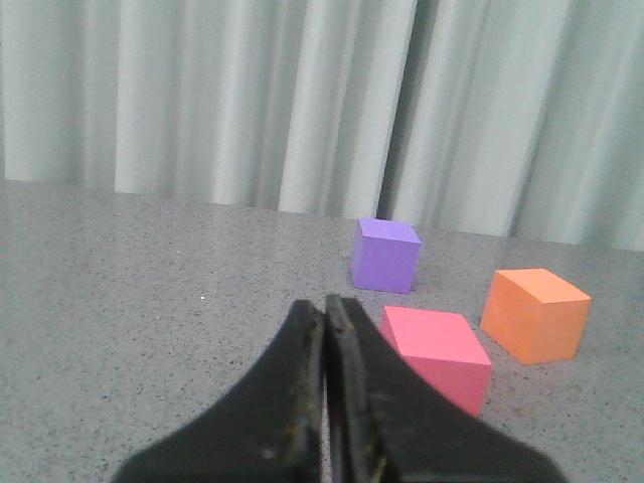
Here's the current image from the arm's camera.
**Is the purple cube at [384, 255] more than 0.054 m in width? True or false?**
true

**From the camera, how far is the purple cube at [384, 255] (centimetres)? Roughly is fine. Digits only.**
51

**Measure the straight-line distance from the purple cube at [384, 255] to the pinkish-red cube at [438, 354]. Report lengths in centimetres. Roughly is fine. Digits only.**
20

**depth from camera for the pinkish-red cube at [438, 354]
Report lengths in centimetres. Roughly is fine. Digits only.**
31

